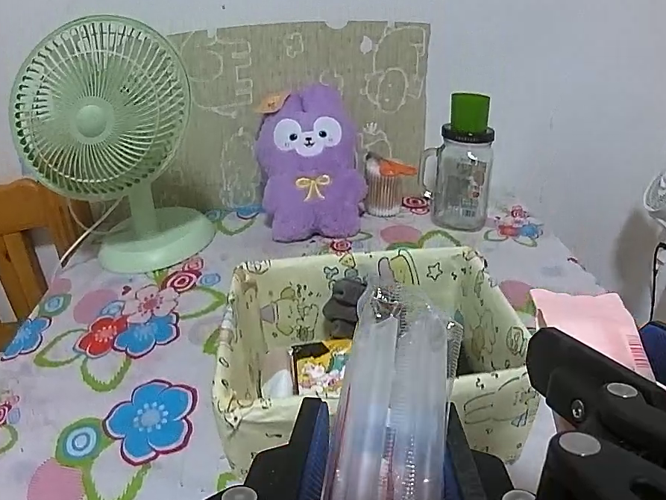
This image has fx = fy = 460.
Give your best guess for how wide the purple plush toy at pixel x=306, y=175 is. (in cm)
~12.8 centimeters
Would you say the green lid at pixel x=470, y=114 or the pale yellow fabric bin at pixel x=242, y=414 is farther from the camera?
The green lid
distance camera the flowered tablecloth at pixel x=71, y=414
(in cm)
~33.3 centimeters
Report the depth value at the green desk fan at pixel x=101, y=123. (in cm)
~38.9 centimeters
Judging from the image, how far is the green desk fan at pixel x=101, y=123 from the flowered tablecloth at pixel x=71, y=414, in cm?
~28.8 centimeters
